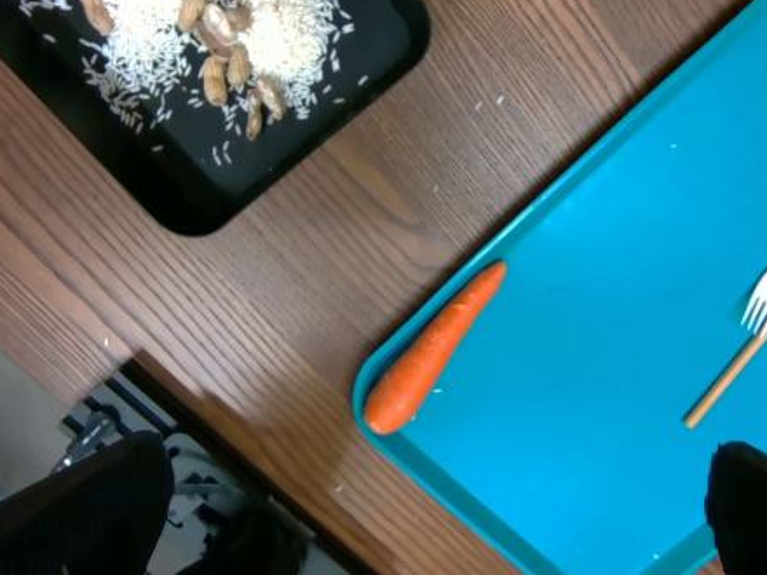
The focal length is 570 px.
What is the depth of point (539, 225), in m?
0.362
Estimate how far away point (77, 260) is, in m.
0.348
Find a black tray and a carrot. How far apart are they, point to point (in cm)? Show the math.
Black tray: at (189, 190), depth: about 34.2 cm
Carrot: at (398, 394), depth: about 36.0 cm
Difference in the image plane: about 17.9 cm
Depth difference = 36.0 - 34.2 = 1.8 cm
Total distance = sqrt(difference in the image plane^2 + depth difference^2) = sqrt(17.9^2 + 1.8^2) = 18.0 cm
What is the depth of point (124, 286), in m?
0.355
